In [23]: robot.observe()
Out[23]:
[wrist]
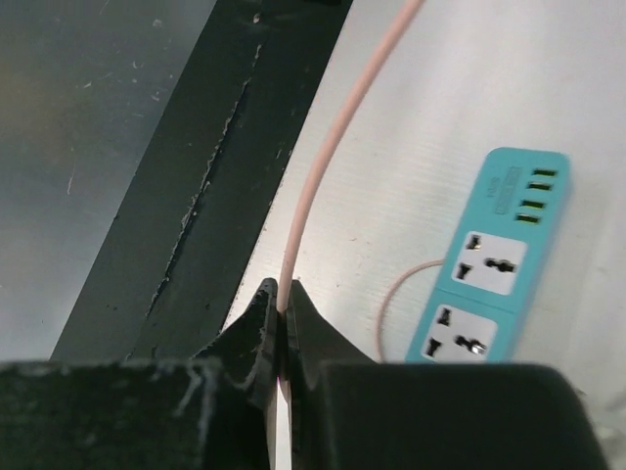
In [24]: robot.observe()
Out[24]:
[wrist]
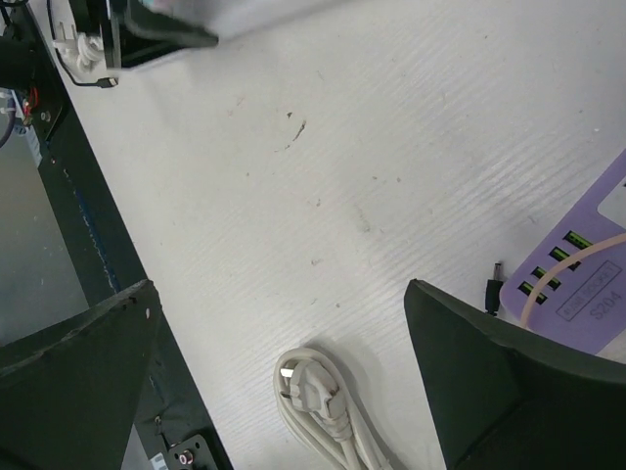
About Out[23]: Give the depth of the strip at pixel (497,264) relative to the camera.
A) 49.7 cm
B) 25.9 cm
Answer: B) 25.9 cm
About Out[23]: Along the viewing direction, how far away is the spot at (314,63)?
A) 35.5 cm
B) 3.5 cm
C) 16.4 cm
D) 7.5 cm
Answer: A) 35.5 cm
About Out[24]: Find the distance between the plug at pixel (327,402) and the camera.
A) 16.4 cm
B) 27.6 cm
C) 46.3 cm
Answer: B) 27.6 cm
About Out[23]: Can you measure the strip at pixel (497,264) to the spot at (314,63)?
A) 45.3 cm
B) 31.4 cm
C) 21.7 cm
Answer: C) 21.7 cm
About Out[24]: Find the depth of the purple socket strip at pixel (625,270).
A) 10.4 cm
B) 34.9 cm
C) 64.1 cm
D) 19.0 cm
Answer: D) 19.0 cm
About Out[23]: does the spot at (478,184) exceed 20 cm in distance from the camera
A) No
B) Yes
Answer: B) Yes
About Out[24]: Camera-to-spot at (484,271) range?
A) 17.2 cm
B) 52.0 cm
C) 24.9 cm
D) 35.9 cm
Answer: C) 24.9 cm
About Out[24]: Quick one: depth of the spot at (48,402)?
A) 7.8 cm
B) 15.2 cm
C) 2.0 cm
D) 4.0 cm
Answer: A) 7.8 cm
